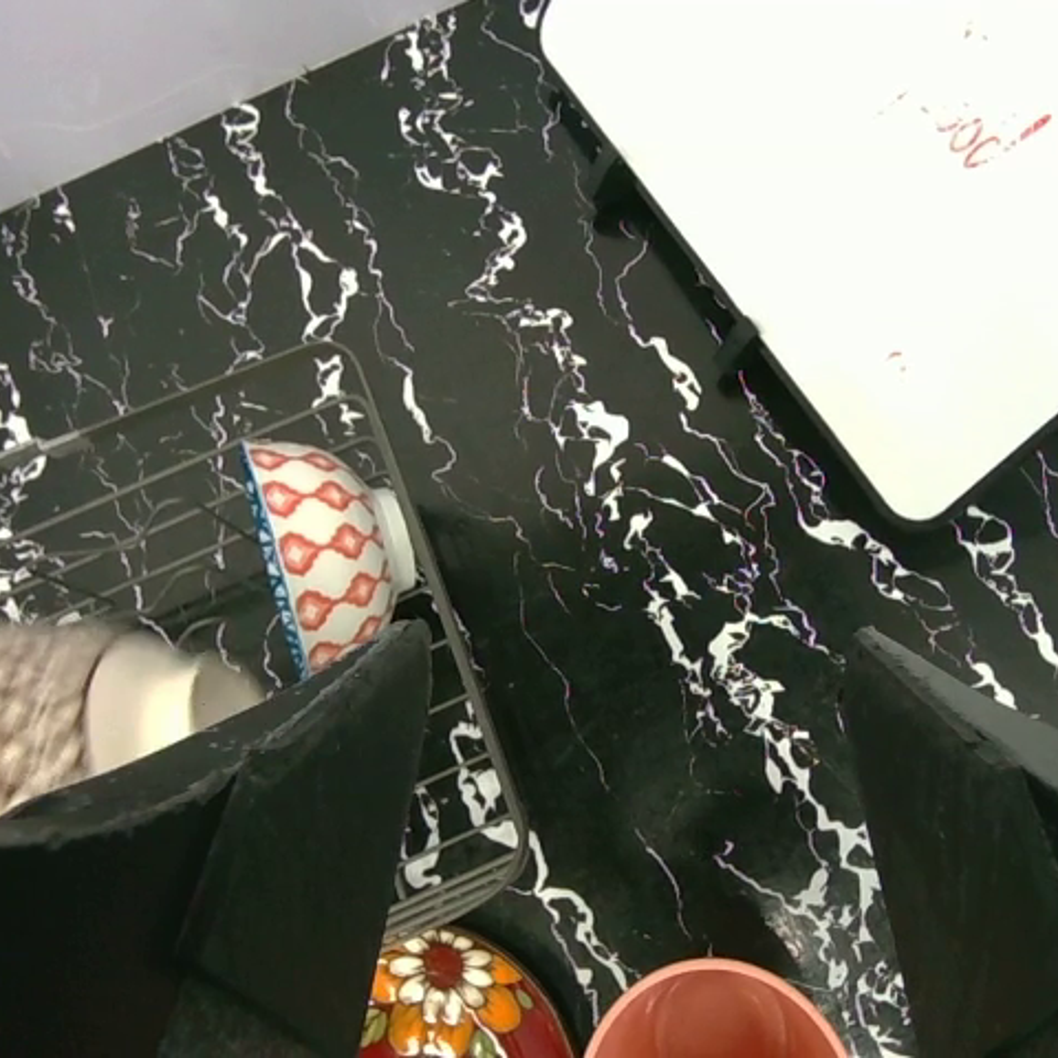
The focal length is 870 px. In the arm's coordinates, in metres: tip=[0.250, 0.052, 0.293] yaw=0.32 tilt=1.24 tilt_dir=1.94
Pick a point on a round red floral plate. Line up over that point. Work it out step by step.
Round red floral plate: pixel (448, 997)
Going straight down, the gripper lands at: (718, 792)
Gap right in the image ~ -0.123 m
Gap up in the image ~ -0.089 m
Image right, in the arm's axes = (cos(yaw), sin(yaw)) = (cos(0.32), sin(0.32)) = (0.949, 0.315)
Image up, in the arm's axes = (-sin(yaw), cos(yaw)) = (-0.315, 0.949)
Move = gap right * image right + gap up * image up = -0.123 * (0.949, 0.315) + (-0.089) * (-0.315, 0.949) = (-0.089, -0.123) m
New position = tip + move = (0.250, 0.052) + (-0.089, -0.123) = (0.161, -0.071) m
Distance to move = sqrt((-0.089)**2 + (-0.123)**2) = 0.152 m
Lined up before moving (within 0.02 m)? 0.152 >= 0.02, so no
